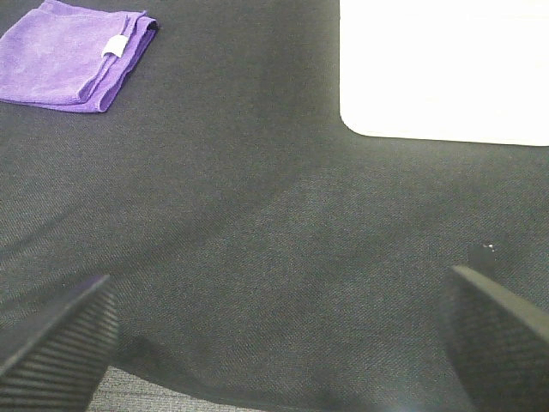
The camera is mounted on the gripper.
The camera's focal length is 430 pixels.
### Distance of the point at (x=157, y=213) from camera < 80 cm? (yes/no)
yes

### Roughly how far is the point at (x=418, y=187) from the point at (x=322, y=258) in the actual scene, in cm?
11.4 cm

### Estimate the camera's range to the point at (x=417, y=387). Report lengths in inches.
12.0 in

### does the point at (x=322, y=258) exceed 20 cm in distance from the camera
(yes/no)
yes

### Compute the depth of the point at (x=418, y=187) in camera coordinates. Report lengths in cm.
39.6 cm

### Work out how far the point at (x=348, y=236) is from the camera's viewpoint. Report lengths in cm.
37.2 cm

